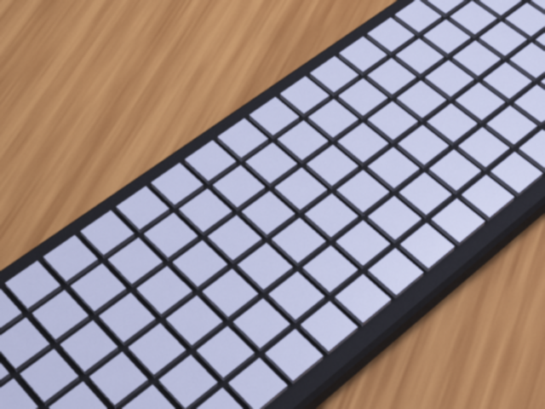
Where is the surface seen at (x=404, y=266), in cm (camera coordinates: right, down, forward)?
(5.5, 2.5, 45.7)

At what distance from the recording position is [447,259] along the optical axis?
0.462m

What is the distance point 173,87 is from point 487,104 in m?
0.150

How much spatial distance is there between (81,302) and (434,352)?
0.477 ft

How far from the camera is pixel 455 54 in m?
0.530

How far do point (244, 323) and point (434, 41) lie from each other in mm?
178

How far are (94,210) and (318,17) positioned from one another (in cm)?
16.5

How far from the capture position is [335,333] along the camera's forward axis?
0.438m

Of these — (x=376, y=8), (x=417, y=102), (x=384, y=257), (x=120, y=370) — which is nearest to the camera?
(x=120, y=370)

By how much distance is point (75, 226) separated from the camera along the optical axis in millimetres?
472

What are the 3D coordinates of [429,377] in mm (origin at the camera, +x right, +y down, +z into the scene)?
(63, 70, 446)

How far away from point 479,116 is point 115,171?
0.168m

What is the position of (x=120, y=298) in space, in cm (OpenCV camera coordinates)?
(-6.2, 3.8, 45.1)

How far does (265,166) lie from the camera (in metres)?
0.487

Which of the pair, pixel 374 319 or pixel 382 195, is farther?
pixel 382 195

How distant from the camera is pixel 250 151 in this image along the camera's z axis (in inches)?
19.37

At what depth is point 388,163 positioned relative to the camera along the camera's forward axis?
0.488 meters

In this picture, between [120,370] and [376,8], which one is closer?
[120,370]

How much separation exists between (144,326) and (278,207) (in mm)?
79

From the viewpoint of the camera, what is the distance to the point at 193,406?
0.423 m

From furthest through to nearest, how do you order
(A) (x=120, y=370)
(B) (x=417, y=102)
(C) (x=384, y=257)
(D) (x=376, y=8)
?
(D) (x=376, y=8), (B) (x=417, y=102), (C) (x=384, y=257), (A) (x=120, y=370)

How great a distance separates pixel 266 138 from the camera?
49.6cm

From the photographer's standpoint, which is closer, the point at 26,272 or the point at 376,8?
the point at 26,272
